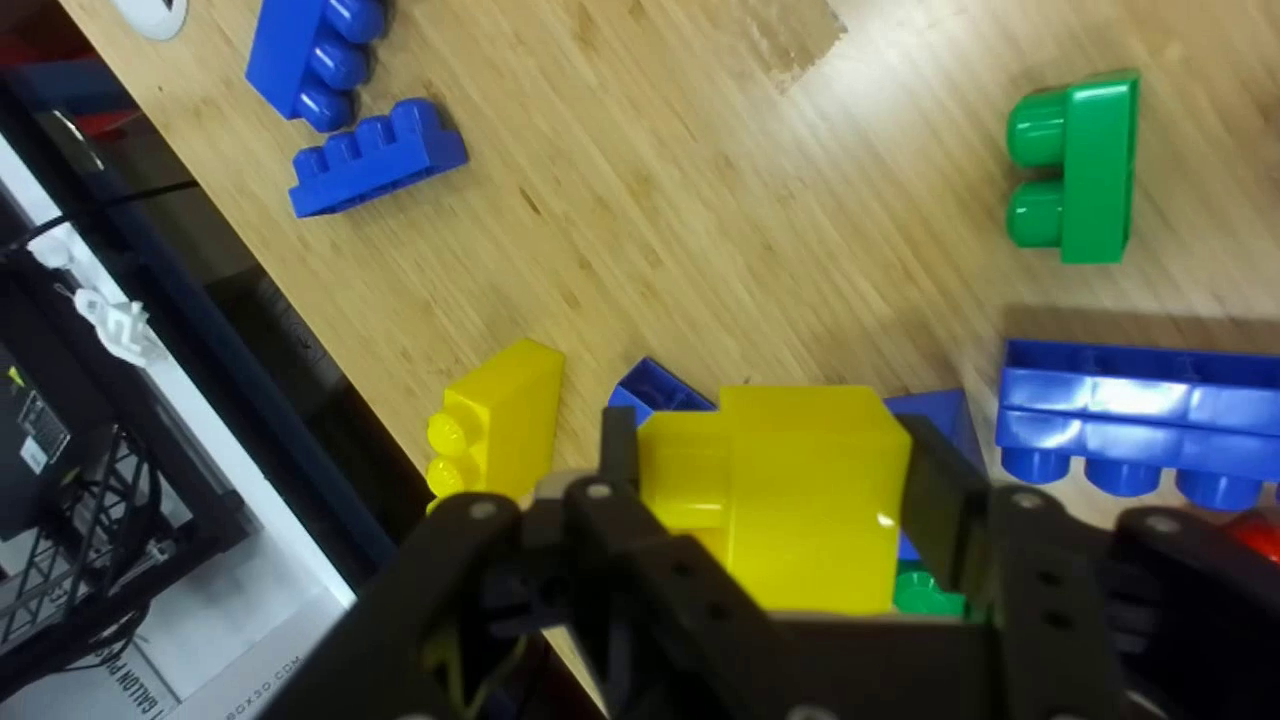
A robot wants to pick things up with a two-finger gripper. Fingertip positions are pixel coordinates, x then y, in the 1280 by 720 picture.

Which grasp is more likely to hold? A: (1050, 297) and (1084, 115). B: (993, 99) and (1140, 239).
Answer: B

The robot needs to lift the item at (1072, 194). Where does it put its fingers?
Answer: [[978, 163], [1164, 152]]

